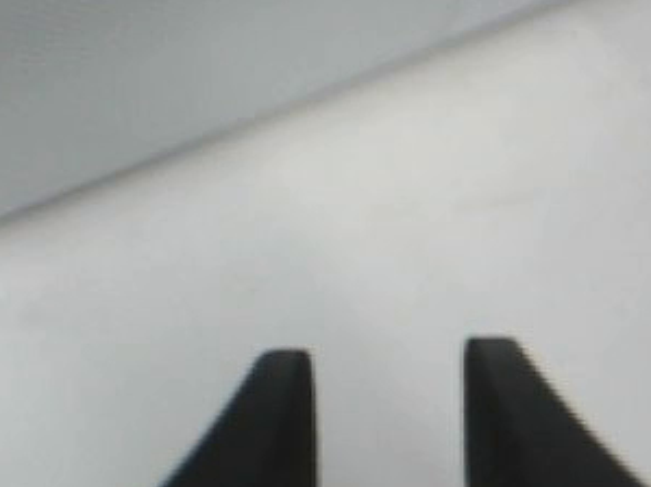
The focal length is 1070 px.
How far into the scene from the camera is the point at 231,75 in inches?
10.48

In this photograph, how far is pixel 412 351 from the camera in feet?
0.921

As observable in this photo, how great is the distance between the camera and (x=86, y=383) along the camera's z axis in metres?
0.268

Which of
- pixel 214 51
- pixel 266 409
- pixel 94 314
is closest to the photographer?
pixel 266 409

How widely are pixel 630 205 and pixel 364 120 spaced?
0.267 ft

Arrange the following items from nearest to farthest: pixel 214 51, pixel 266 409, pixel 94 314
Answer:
pixel 266 409
pixel 214 51
pixel 94 314

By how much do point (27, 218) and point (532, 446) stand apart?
0.218 meters

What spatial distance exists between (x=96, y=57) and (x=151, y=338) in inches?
3.06

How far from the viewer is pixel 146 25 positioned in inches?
9.02

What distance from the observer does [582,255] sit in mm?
299

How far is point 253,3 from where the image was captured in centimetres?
24.3

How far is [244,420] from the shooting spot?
0.101m

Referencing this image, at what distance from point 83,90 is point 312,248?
0.080 m

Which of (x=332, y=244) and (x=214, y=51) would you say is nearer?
(x=214, y=51)

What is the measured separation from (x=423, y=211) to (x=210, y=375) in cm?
7.5

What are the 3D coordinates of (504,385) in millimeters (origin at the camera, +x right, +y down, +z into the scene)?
(17, 14, 105)

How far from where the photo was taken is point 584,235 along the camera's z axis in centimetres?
30.2

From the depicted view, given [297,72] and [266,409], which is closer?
[266,409]

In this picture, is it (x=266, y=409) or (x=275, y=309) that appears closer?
(x=266, y=409)

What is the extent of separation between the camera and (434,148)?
31.0cm

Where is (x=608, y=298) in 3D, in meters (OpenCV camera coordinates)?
(0.078, 0.015, 0.294)

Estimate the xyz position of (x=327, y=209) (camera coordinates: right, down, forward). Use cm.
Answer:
(0.1, -0.9, 29.7)
